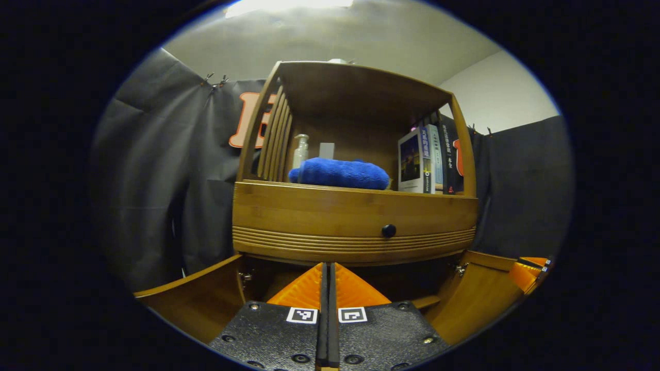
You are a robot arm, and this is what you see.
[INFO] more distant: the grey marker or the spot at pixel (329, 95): No grey marker visible
[INFO] pixel of the shoe cabinet: (356, 221)
[INFO] the rolled blue towel camera range (cm): 28.9
